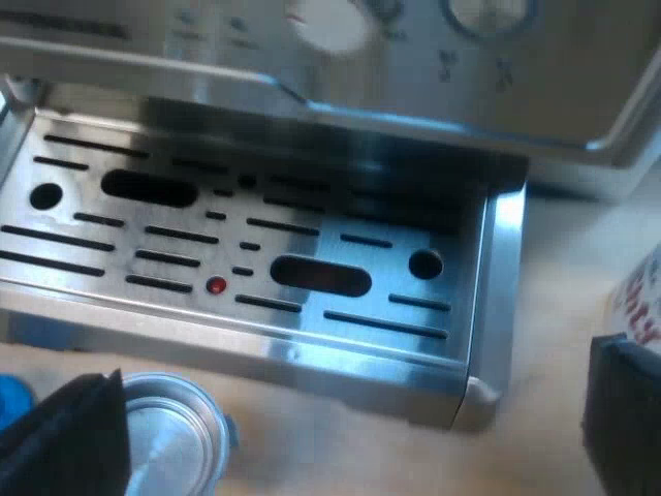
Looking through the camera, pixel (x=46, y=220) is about 13.9 inches away.
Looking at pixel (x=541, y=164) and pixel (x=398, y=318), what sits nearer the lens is pixel (x=398, y=318).
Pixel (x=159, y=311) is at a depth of 13.1 inches.
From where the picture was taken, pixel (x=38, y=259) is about 13.6 inches away.
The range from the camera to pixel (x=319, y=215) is 13.9 inches.
